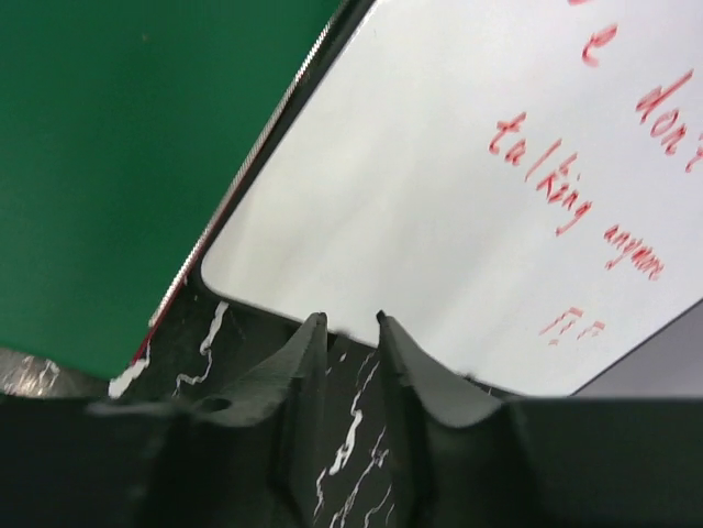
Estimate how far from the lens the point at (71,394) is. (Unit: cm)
The camera is 24.1 centimeters from the point at (71,394).
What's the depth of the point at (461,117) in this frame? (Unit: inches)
Approximately 8.4 inches.
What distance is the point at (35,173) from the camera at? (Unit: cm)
Maybe 15.3 centimeters.
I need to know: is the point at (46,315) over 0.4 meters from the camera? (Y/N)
N
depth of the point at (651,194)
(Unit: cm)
That's 28.5 centimeters.
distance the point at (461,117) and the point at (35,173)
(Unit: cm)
Looks like 18.3 centimeters.
